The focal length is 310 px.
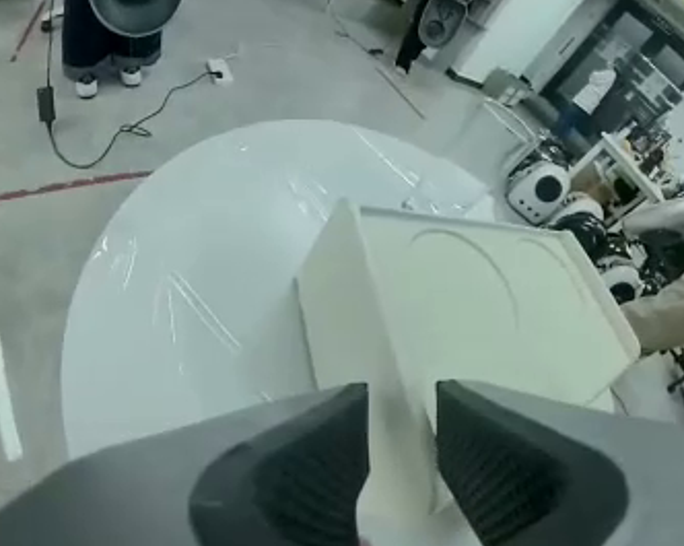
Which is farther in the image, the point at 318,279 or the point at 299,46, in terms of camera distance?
the point at 299,46

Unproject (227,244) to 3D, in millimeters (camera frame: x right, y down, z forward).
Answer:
(-72, -17, 193)

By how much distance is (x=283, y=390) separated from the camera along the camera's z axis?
16.1 centimetres

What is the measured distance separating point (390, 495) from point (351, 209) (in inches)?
4.66

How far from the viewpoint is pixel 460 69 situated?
287.8 centimetres

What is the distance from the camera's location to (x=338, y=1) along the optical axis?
2.478m

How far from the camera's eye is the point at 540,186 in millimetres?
1660

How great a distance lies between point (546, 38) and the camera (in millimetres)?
2838

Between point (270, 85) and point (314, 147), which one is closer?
point (314, 147)

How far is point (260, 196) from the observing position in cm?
22.5

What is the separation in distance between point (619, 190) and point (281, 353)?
9.176 feet

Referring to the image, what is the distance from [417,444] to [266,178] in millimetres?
207

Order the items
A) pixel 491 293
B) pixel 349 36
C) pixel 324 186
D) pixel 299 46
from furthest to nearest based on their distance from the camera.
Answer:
pixel 349 36 > pixel 299 46 > pixel 324 186 > pixel 491 293

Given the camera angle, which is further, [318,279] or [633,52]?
[633,52]

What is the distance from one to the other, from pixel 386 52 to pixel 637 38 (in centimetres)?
412.4

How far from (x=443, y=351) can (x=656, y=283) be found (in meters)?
2.140

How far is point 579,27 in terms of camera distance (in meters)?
2.905

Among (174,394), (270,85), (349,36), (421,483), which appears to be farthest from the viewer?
(349,36)

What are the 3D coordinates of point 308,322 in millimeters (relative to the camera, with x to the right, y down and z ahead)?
(-19, 28, 176)

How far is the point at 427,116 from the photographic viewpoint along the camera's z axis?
83.31 inches

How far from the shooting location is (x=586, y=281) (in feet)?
0.691

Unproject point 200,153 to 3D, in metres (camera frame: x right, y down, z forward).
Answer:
(-0.110, -0.088, 0.222)

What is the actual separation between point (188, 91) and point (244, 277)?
1.432 m
